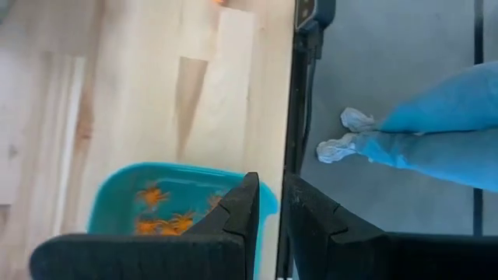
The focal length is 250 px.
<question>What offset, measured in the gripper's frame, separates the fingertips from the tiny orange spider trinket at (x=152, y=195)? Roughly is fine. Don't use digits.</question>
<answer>left by four inches, down by three inches, forward by five inches</answer>
